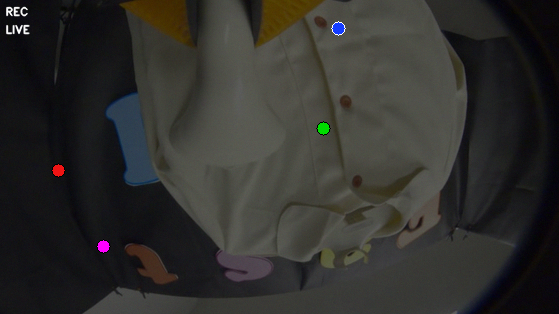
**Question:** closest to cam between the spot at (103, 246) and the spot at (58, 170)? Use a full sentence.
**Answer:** Of the spot at (103, 246) and the spot at (58, 170), the camera is closer to the spot at (58, 170).

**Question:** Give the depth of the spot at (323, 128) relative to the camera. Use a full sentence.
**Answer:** Measured from the camera, the spot at (323, 128) is 20.6 cm away.

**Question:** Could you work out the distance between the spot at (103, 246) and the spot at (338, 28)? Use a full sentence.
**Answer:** The spot at (338, 28) lies at a distance from the spot at (103, 246) of about 98.3 cm.

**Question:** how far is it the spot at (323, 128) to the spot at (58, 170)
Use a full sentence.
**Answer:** The straight-line distance between the spot at (323, 128) and the spot at (58, 170) is 85.2 cm.

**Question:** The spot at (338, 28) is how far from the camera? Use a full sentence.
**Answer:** From the look of it, the spot at (338, 28) is 16.8 cm from the camera.

